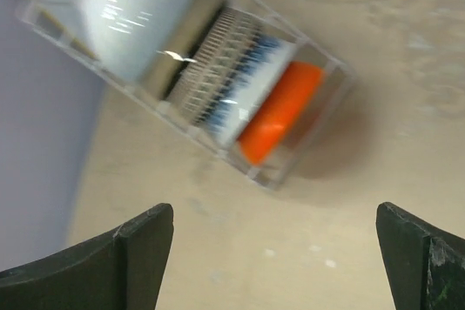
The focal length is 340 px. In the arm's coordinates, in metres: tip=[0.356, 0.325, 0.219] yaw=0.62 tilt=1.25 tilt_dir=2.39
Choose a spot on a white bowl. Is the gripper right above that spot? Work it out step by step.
White bowl: pixel (134, 2)
Where the gripper would land: (392, 246)
Gap right in the image ≈ -0.115 m
Gap up in the image ≈ 0.167 m
Image right, in the arm's axes = (cos(yaw), sin(yaw)) = (cos(0.62), sin(0.62)) = (0.814, 0.581)
Image up, in the arm's axes = (-sin(yaw), cos(yaw)) = (-0.581, 0.814)
Move = gap right · image right + gap up · image up = -0.115 · (0.814, 0.581) + 0.167 · (-0.581, 0.814) = (-0.191, 0.069) m
Goal = tip + move = (0.356, 0.325) + (-0.191, 0.069) = (0.165, 0.394) m
Length of the move = √((-0.191)² + 0.069²) = 0.203 m
Lined up (within 0.02 m)? 0.203 ≥ 0.02, so no
